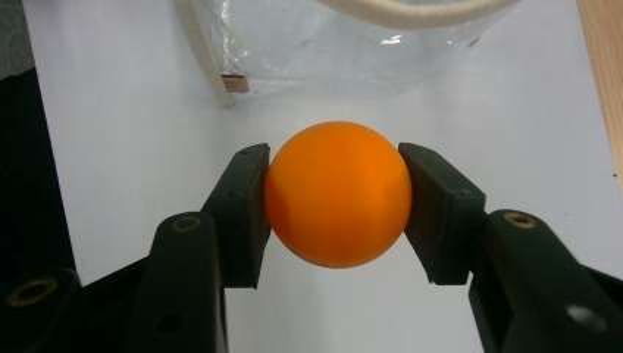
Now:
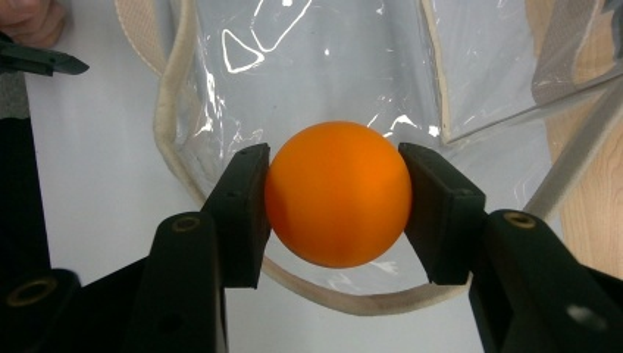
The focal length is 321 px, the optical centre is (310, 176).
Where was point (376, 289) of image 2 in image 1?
hidden
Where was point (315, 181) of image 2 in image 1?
moved
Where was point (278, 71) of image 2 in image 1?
out of view
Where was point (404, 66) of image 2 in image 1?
out of view
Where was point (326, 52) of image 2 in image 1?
out of view
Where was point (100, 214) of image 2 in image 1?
[108, 135]
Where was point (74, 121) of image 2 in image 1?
[75, 40]
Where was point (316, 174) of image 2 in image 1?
moved
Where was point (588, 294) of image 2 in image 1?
on the gripper
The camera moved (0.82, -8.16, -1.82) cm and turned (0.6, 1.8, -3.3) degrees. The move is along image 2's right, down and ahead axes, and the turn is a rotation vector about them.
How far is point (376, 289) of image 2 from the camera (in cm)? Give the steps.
In image 1: hidden, so can't triangulate
Estimated depth ≈ 30.9 cm
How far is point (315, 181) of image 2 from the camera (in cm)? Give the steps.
In image 1: it moved, so can't triangulate
Estimated depth ≈ 8.6 cm
